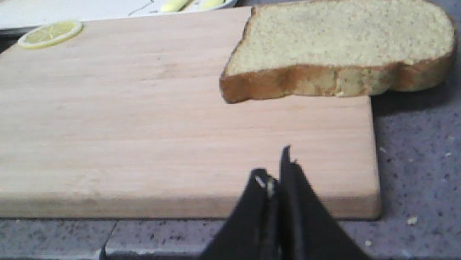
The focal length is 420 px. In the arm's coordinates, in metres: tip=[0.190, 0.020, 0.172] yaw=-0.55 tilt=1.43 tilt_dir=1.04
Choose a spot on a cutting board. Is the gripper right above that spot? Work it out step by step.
Cutting board: at (154, 120)
Where the gripper would land: below the picture
Offset right in the picture ≈ -0.082 m
Offset up in the picture ≈ 0.126 m
Picture right, in the arm's axes = (cos(yaw), sin(yaw)) = (cos(-0.55), sin(-0.55)) = (0.853, -0.523)
Picture up, in the arm's axes = (-sin(yaw), cos(yaw)) = (0.523, 0.853)
Move = offset right × picture right + offset up × picture up = -0.082 × (0.853, -0.523) + 0.126 × (0.523, 0.853) = (-0.004, 0.150) m
Target = tip + move = (0.190, 0.020) + (-0.004, 0.150) = (0.186, 0.170) m
Length of the move = √((-0.004)² + 0.150²) = 0.150 m
Lined up (within 0.02 m)? 0.150 ≥ 0.02, so no
